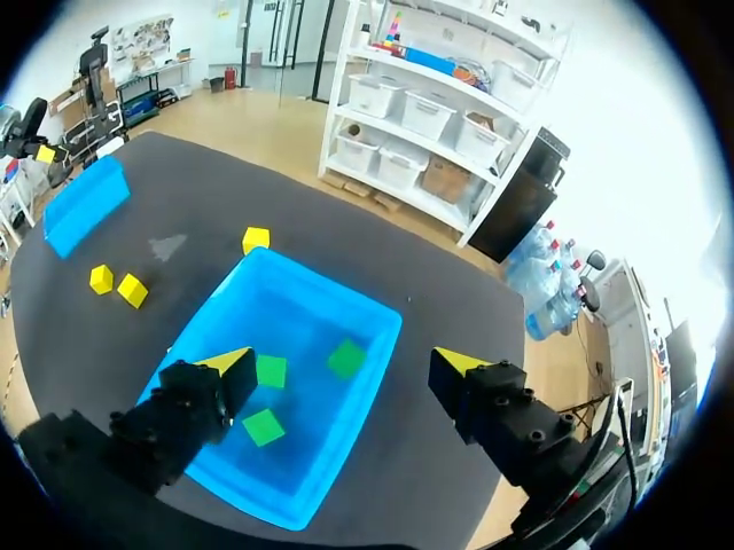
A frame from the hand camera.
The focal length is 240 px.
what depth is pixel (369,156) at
about 140.0 cm
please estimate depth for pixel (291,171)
about 166.1 cm
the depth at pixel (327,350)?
about 26.1 cm
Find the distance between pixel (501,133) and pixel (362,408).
about 151.2 cm
